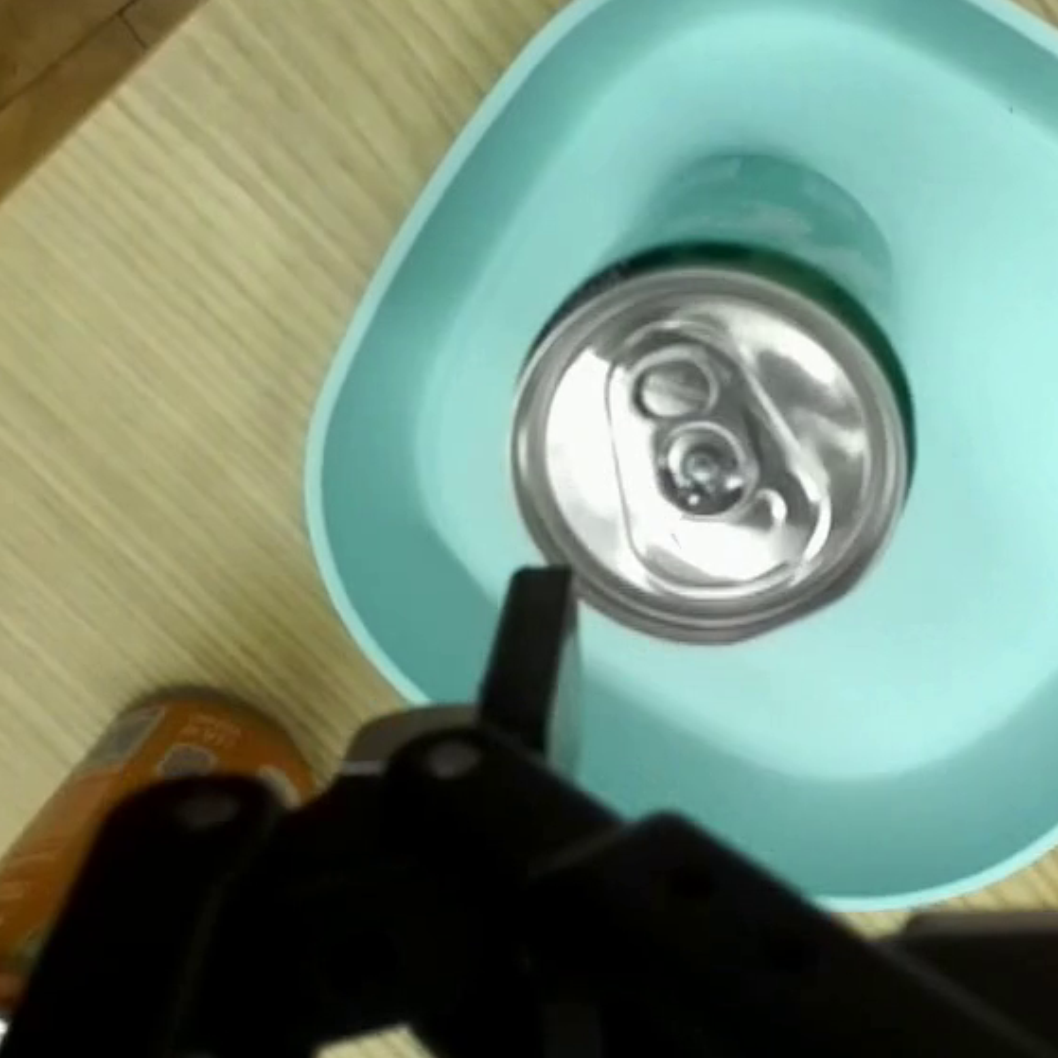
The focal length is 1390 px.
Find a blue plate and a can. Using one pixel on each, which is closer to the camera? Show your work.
Blue plate: at (894, 740), depth ≈ 32.9 cm
Can: at (708, 413), depth ≈ 17.8 cm
Compare the depths: 17.8 < 32.9
Answer: can
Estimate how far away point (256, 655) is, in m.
0.331
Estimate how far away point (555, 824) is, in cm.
10.5
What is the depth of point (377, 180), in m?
0.287
